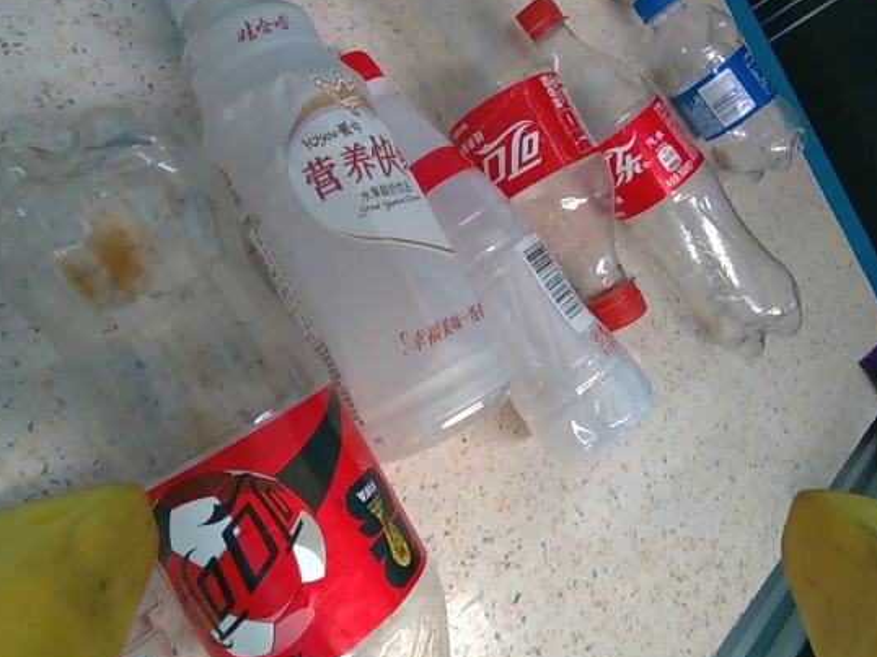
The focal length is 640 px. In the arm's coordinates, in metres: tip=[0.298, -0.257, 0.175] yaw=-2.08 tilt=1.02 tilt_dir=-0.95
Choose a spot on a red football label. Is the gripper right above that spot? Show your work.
Red football label: pixel (289, 551)
Going straight down, the gripper lands at: (263, 537)
Gap right in the image ≈ 0.007 m
Gap up in the image ≈ -0.004 m
Image right, in the arm's axes = (cos(yaw), sin(yaw)) = (cos(-2.08), sin(-2.08)) = (-0.487, -0.873)
Image up, in the arm's axes = (-sin(yaw), cos(yaw)) = (0.873, -0.487)
Move = gap right × image right + gap up × image up = 0.007 × (-0.487, -0.873) + (-0.004) × (0.873, -0.487) = (-0.007, -0.004) m
Goal = tip + move = (0.298, -0.257) + (-0.007, -0.004) = (0.291, -0.261) m
Length of the move = √((-0.007)² + (-0.004)²) = 0.008 m
Lined up (within 0.02 m)? 0.008 < 0.02, so yes
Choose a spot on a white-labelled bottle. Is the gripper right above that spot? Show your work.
White-labelled bottle: pixel (297, 136)
Going straight down, the gripper lands at: (263, 537)
Gap right in the image ≈ -0.005 m, after correcting for the viewing angle (in raw pixels, the point is right of the landing spot)
Gap up in the image ≈ 0.126 m
Image right, in the arm's axes = (cos(yaw), sin(yaw)) = (cos(-2.08), sin(-2.08)) = (-0.487, -0.873)
Image up, in the arm's axes = (-sin(yaw), cos(yaw)) = (0.873, -0.487)
Move = gap right × image right + gap up × image up = -0.005 × (-0.487, -0.873) + 0.126 × (0.873, -0.487) = (0.112, -0.057) m
Goal = tip + move = (0.298, -0.257) + (0.112, -0.057) = (0.410, -0.314) m
Length of the move = √(0.112² + (-0.057)²) = 0.126 m
Lined up (within 0.02 m)? 0.126 ≥ 0.02, so no
